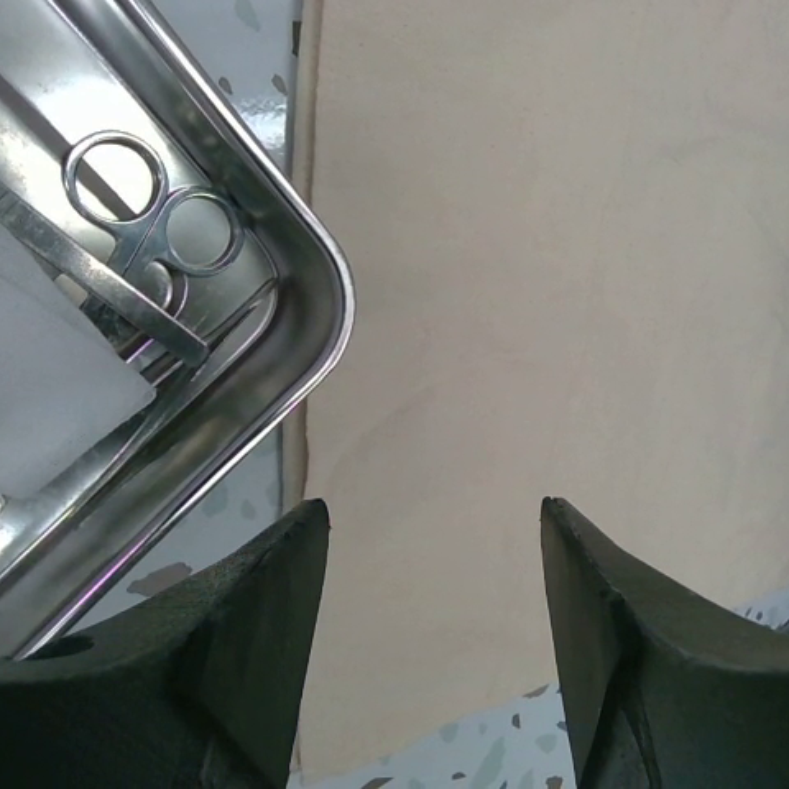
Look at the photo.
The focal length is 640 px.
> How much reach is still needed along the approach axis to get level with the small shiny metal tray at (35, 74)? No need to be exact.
Close to 101 millimeters.
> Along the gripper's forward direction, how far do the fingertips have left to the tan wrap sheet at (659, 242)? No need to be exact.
It's 197 millimeters.
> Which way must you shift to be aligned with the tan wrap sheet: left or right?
The tan wrap sheet? right.
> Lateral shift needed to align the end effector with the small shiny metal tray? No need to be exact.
109 millimeters to the left or so.
